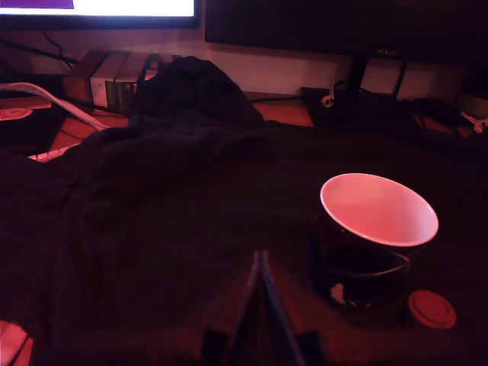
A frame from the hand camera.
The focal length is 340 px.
### Could you check if the dark cloth at <126, 232> is to the left or right of the cup in this image?
Left.

### Based on the image, is the cup more than 7 inches across? True or false?
False.

